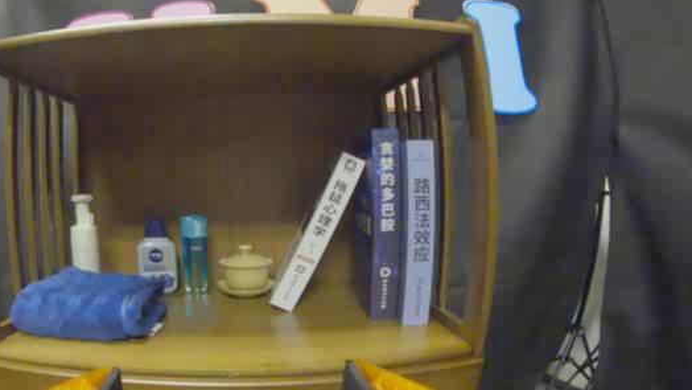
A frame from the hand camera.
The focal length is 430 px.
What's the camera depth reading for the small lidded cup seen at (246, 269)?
61 centimetres
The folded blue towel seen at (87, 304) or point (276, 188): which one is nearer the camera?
The folded blue towel seen at (87, 304)
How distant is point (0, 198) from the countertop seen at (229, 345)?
58 centimetres
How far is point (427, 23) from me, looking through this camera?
42 centimetres
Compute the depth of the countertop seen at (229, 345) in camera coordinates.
44 centimetres
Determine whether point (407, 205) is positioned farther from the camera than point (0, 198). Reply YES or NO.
NO
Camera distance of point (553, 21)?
97 centimetres
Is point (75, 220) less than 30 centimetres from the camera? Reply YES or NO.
NO
